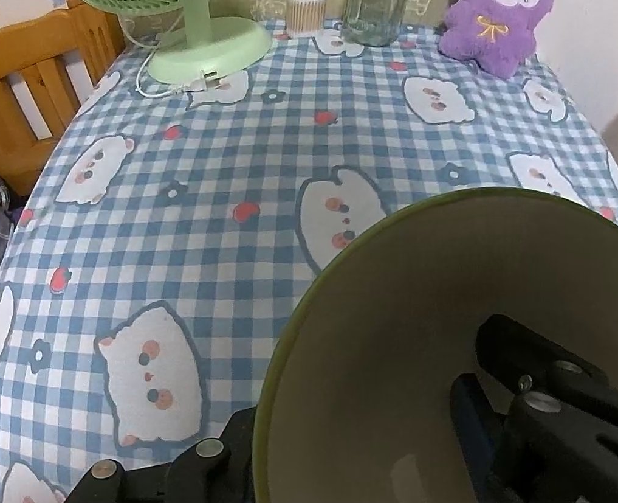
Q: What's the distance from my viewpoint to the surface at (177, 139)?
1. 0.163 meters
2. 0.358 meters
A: 2
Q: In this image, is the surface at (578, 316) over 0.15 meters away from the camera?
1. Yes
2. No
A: 2
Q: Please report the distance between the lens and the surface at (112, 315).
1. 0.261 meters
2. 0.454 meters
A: 1
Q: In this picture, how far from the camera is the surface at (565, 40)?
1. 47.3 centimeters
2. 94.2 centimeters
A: 1
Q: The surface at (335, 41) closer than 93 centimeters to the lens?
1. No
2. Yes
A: 2
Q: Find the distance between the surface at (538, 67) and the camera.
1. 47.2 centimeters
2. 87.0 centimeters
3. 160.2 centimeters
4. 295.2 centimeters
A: 1
